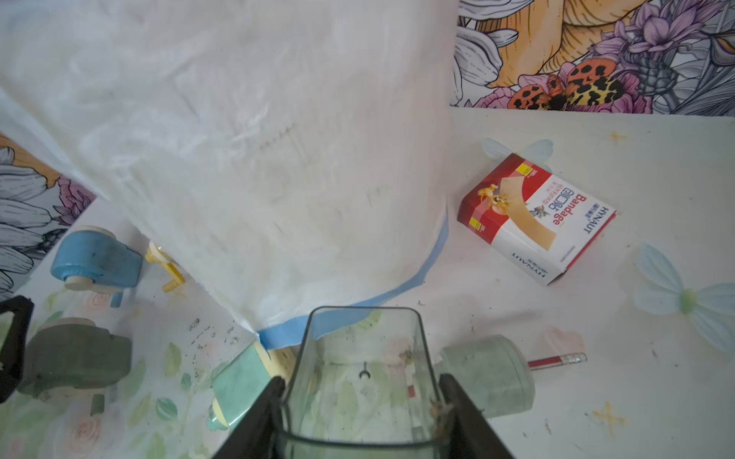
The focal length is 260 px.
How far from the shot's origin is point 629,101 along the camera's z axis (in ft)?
1.31

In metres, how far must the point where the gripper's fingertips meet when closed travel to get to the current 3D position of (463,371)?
0.14

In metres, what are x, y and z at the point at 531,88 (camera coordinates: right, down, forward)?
(0.280, -0.232, 0.421)

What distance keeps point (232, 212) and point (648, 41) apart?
54.2 centimetres

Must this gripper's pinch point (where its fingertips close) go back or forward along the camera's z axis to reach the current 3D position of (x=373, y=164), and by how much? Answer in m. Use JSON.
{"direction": "forward", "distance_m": 0.033}

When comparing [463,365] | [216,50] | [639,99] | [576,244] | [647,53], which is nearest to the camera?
[216,50]

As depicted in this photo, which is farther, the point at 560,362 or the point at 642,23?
the point at 642,23

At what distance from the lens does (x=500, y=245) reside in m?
0.32

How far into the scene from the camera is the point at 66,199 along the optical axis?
51.5 cm

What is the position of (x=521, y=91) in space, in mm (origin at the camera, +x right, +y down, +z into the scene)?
(269, -232, 430)

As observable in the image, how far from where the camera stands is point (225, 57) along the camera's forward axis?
0.09m

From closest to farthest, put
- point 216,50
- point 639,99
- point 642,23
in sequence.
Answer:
point 216,50 → point 642,23 → point 639,99

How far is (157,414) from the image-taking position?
0.31m

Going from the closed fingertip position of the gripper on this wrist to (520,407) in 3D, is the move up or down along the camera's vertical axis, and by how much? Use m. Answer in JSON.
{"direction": "down", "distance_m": 0.070}

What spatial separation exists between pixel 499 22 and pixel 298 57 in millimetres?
415

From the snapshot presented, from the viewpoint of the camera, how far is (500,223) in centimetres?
30.5

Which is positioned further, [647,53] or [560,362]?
[647,53]

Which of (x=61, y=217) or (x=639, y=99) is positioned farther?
(x=61, y=217)

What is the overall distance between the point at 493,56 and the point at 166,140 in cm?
47.1

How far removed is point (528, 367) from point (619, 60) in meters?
0.43

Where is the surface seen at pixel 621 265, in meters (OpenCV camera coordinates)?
(0.308, 0.028, 0.303)

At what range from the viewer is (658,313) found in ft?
0.90

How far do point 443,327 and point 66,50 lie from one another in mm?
329

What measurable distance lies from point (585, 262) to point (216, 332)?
1.568 feet

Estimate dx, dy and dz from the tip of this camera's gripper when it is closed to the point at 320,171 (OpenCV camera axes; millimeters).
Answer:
(-20, -81, 27)

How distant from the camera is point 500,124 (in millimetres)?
432

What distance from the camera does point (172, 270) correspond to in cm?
35.7
